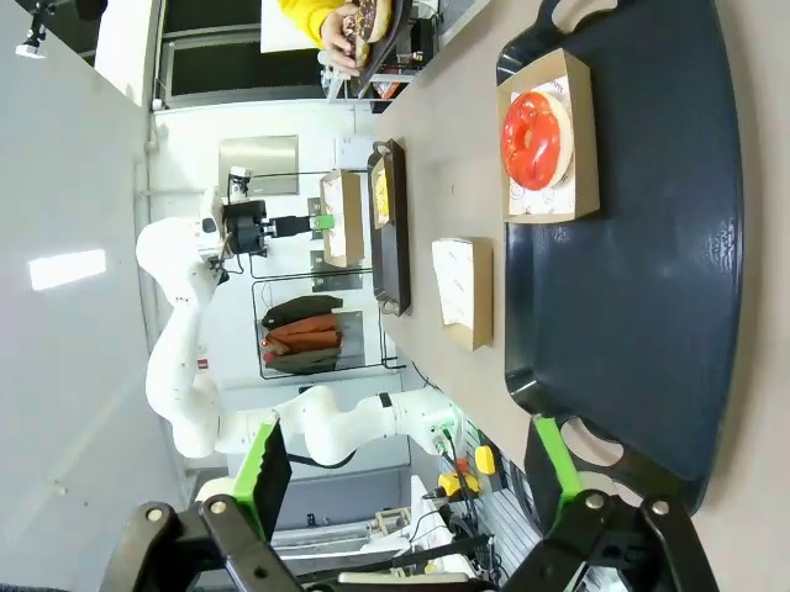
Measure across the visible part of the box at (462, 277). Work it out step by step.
True span ≈ 15.2 cm
Opposite edges: (462, 238), (462, 345)
Apparent span = 345 - 238 = 107 px
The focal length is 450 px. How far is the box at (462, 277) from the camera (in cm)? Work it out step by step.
Depth = focal length × true span / apparent span = 450 × 15.2 / 107 = 63.9 cm
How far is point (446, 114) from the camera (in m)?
0.66
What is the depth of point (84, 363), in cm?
256.2
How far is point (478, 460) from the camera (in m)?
0.93
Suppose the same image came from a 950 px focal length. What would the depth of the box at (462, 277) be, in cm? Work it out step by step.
Depth = focal length × true span / apparent span = 950 × 15.2 / 107 = 135.0 cm
